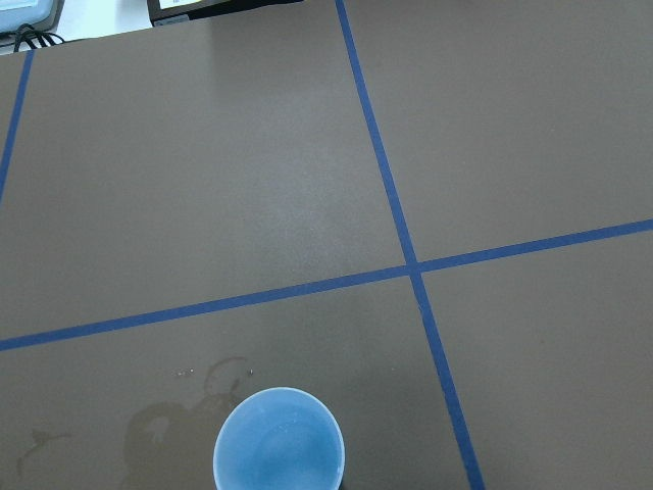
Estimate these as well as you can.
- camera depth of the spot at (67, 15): 0.80 m
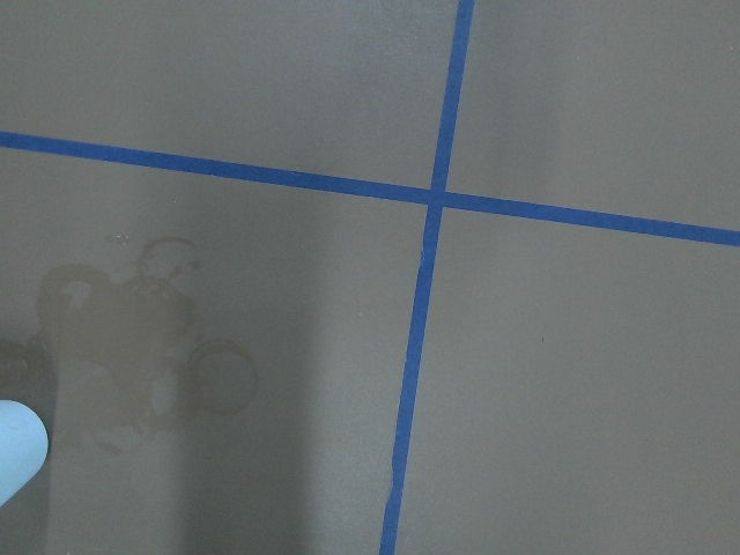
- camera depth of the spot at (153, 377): 0.36 m
